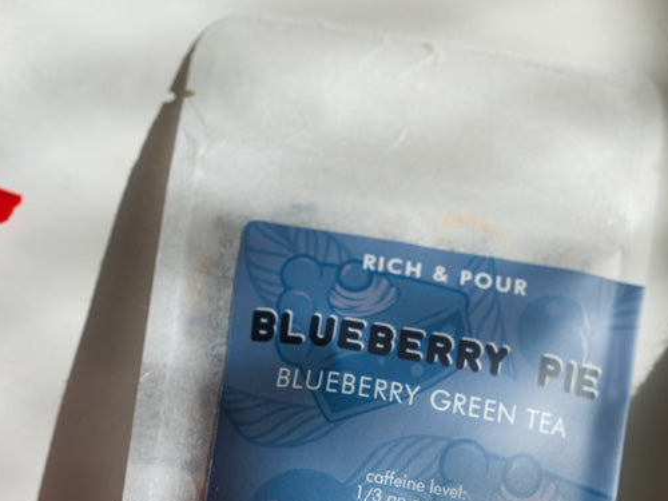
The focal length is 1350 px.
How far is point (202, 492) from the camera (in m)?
0.233
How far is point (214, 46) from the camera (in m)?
0.241
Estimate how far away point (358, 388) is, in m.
0.234
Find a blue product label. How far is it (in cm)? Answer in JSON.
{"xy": [421, 434], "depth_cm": 23.4}
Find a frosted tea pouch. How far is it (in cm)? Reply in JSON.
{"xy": [378, 414], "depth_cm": 23.3}
